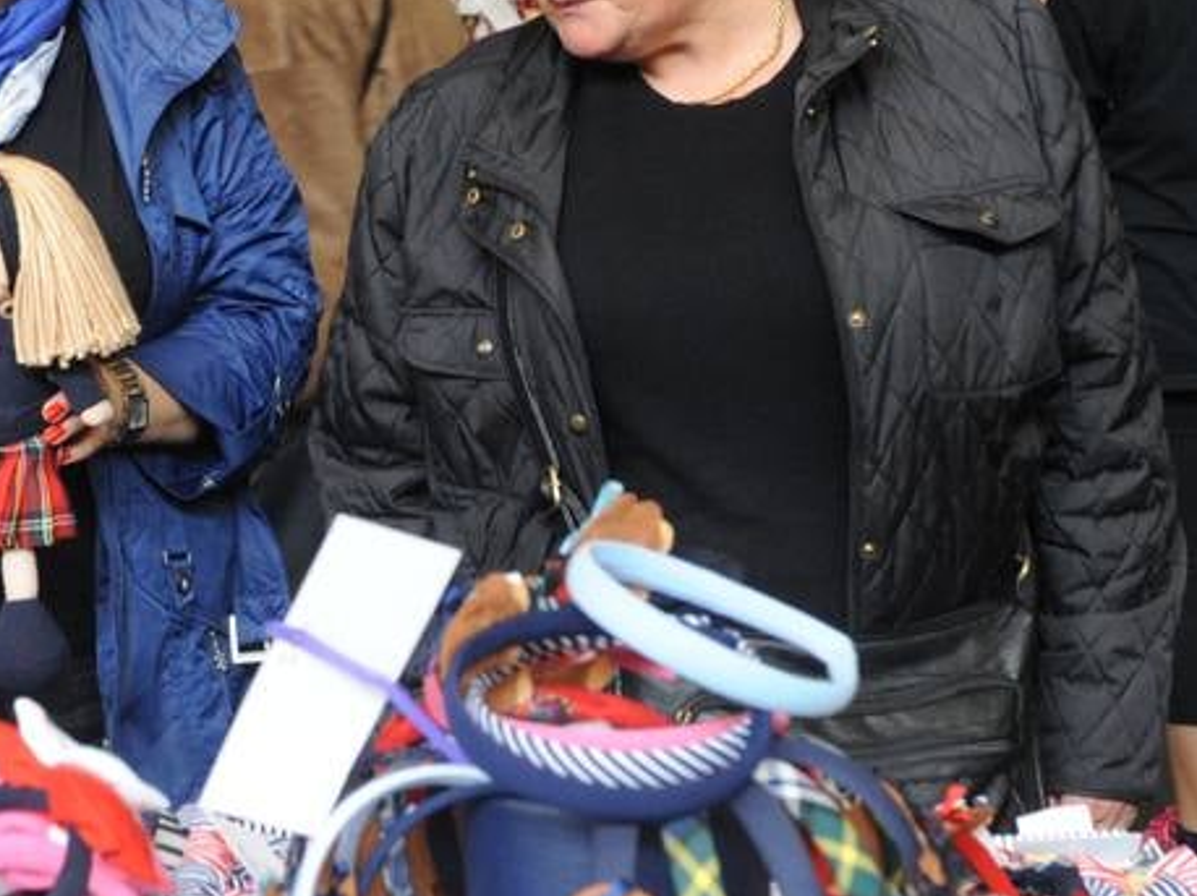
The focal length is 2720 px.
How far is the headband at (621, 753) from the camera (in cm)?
105.4
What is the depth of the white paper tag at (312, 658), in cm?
118.3
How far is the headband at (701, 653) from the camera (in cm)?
109.8
